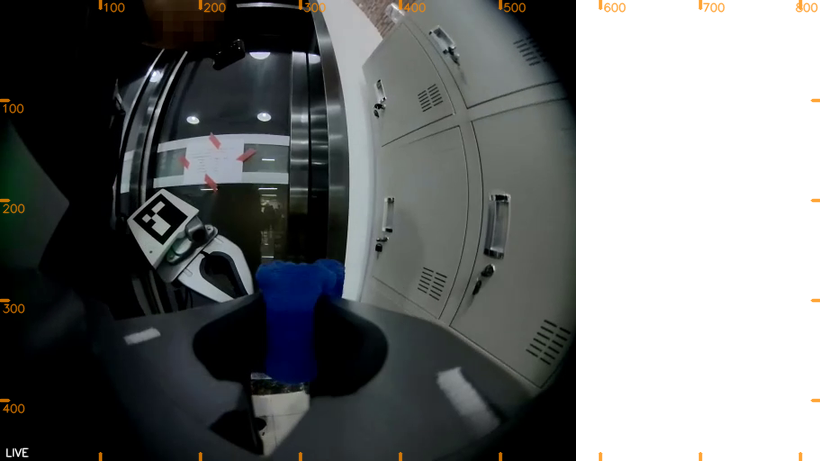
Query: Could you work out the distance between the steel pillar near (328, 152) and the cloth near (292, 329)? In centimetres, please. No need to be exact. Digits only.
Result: 46
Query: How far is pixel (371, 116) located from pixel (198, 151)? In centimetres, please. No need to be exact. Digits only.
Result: 76
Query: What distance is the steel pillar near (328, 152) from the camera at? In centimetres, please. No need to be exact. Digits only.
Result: 40
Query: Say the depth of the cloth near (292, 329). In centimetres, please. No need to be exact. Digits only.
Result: 8
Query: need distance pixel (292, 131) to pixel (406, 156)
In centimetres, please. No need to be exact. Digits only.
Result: 49
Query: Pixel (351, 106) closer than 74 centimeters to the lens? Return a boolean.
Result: True
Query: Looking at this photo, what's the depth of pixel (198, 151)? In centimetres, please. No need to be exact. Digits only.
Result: 53
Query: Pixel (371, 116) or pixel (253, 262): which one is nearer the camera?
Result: pixel (371, 116)
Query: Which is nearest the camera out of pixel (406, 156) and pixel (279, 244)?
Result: pixel (406, 156)
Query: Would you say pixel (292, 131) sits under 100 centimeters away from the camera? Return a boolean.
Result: True
